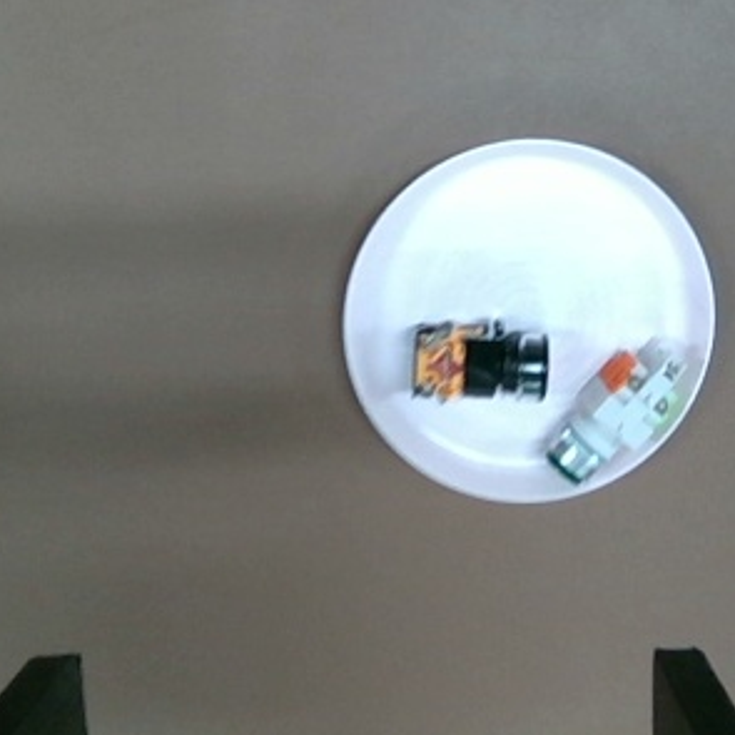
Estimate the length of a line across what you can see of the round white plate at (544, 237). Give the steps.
Actual span ≈ 18.4 cm
Edges: (345, 321), (713, 321)
Span in pixels = 713 - 345 = 368 px
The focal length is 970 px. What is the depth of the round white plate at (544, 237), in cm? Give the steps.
Distance = focal length * actual span / span in pixels = 970 * 18.4 / 368 = 48.5 cm
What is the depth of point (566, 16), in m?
0.468
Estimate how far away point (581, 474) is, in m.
0.485
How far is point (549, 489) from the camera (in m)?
0.500
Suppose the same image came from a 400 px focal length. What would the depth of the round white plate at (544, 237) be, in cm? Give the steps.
Distance = focal length * actual span / span in pixels = 400 * 18.4 / 368 = 20.0 cm
